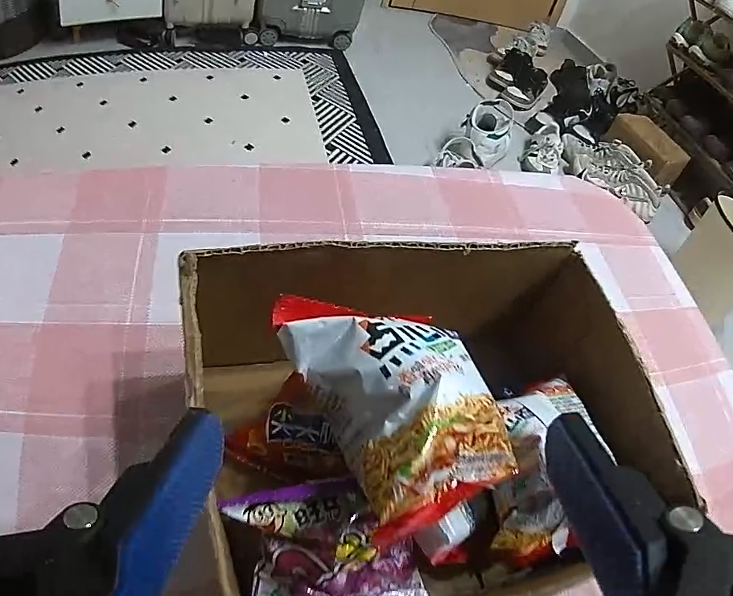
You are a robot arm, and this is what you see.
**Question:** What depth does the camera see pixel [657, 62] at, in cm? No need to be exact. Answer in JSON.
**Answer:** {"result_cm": 169}

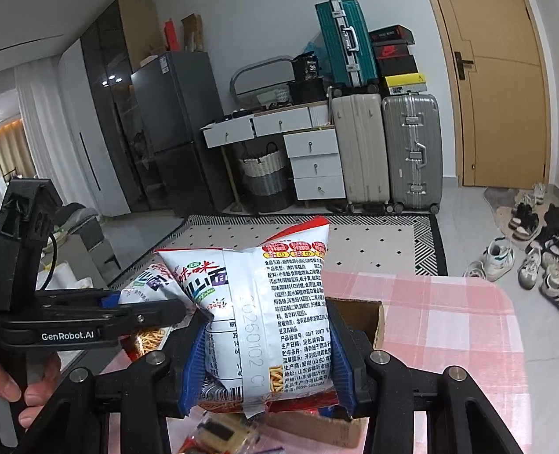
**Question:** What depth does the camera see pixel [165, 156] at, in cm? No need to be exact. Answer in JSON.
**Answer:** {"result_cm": 214}

